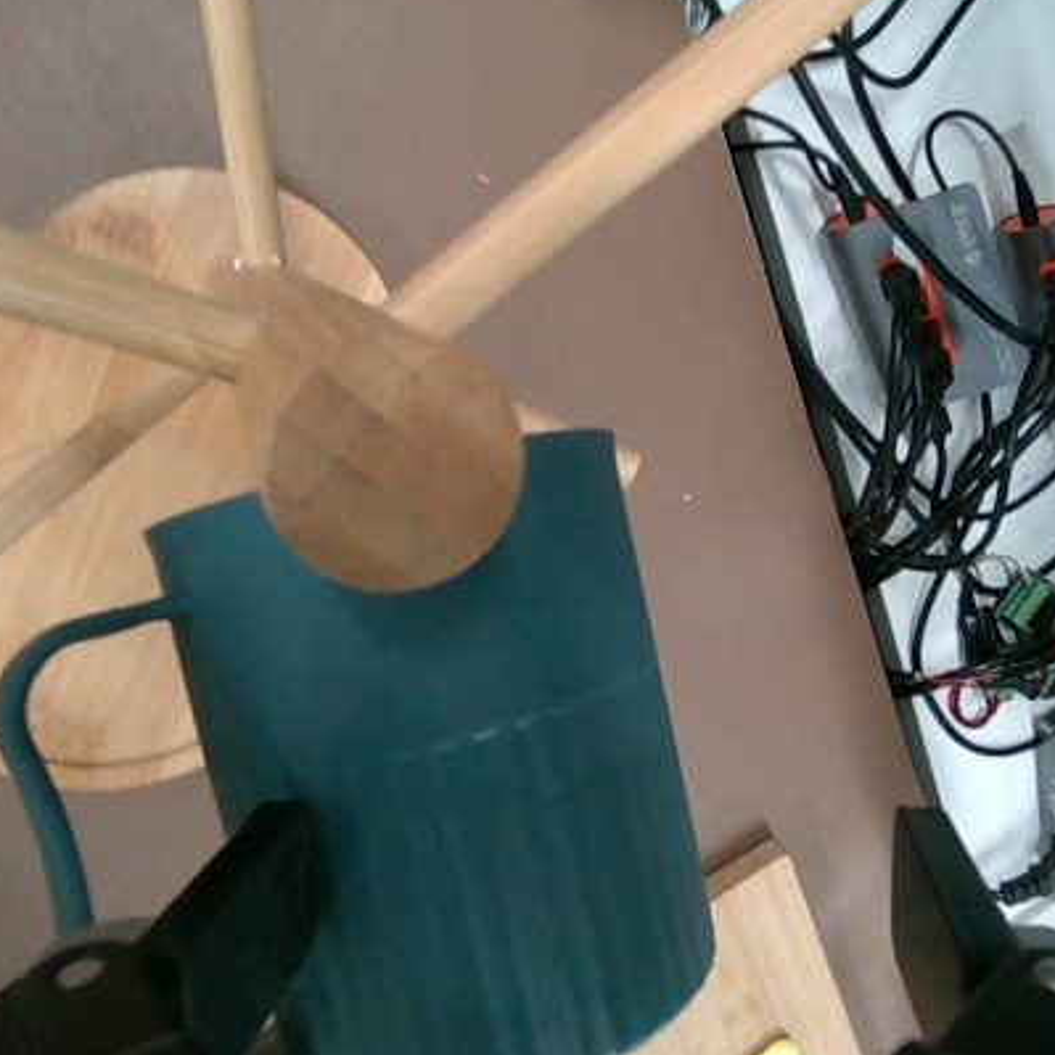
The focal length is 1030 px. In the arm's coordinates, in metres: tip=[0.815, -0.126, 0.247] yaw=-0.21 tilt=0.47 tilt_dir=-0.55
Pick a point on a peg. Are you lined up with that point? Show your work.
Peg: pixel (387, 445)
Going straight down, the gripper lands at: (602, 869)
Offset right in the image ≈ -0.036 m
Offset up in the image ≈ 0.081 m
Image right, in the arm's axes = (cos(yaw), sin(yaw)) = (cos(-0.21), sin(-0.21)) = (0.978, -0.208)
Image up, in the arm's axes = (-sin(yaw), cos(yaw)) = (0.208, 0.978)
Move = offset right · image right + offset up · image up = -0.036 · (0.978, -0.208) + 0.081 · (0.208, 0.978) = (-0.018, 0.087) m
Goal = tip + move = (0.815, -0.126) + (-0.018, 0.087) = (0.797, -0.039) m
Length of the move = √((-0.018)² + 0.087²) = 0.089 m
Lined up (within 0.02 m)? 0.089 ≥ 0.02, so no
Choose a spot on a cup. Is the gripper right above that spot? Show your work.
Cup: pixel (461, 818)
Going straight down, the gripper lands at: (602, 869)
Offset right in the image ≈ -0.024 m
Offset up in the image ≈ 0.021 m
Image right, in the arm's axes = (cos(yaw), sin(yaw)) = (cos(-0.21), sin(-0.21)) = (0.978, -0.208)
Image up, in the arm's axes = (-sin(yaw), cos(yaw)) = (0.208, 0.978)
Move = offset right · image right + offset up · image up = -0.024 · (0.978, -0.208) + 0.021 · (0.208, 0.978) = (-0.019, 0.026) m
Goal = tip + move = (0.815, -0.126) + (-0.019, 0.026) = (0.796, -0.100) m
Length of the move = √((-0.019)² + 0.026²) = 0.032 m
Lined up (within 0.02 m)? 0.032 ≥ 0.02, so no
